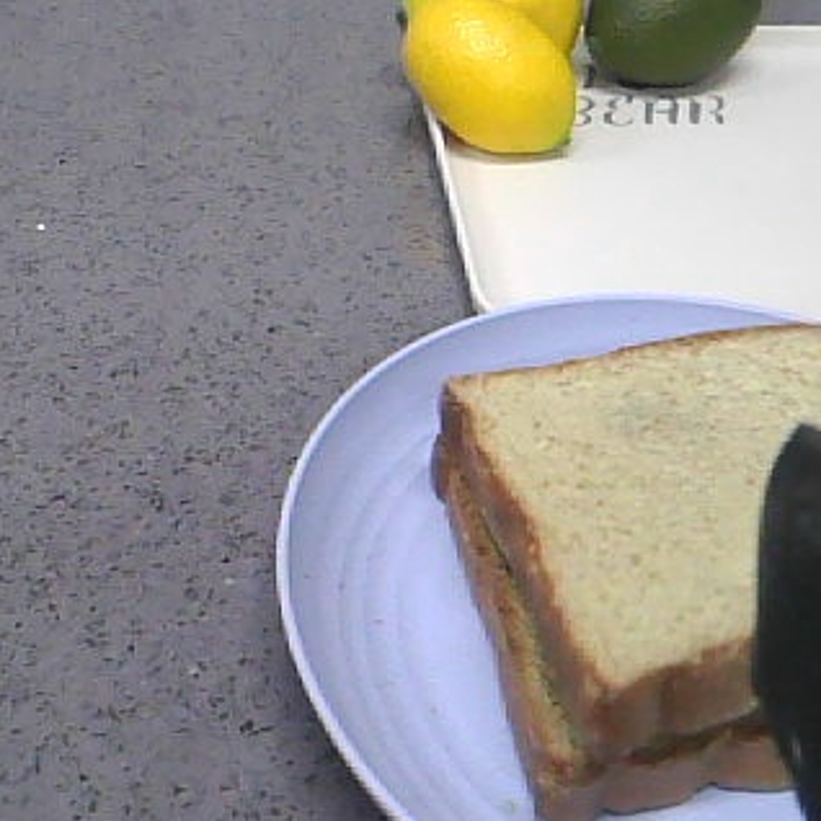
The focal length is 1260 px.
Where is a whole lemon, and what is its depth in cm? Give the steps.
Position in the image: (496, 81)
Edges: (419, 3), (560, 144)
Apparent span = sqrt((560 - 419)**2 + (144 - 3)**2) = 199 px
True span ~ 8.5 cm
Distance = focal length * true span / apparent span = 1260 * 8.5 / 199 = 53.8 cm
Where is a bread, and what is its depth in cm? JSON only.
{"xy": [613, 468], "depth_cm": 30.9}
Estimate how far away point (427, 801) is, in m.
0.271
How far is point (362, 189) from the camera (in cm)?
51.7
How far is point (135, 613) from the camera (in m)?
0.329
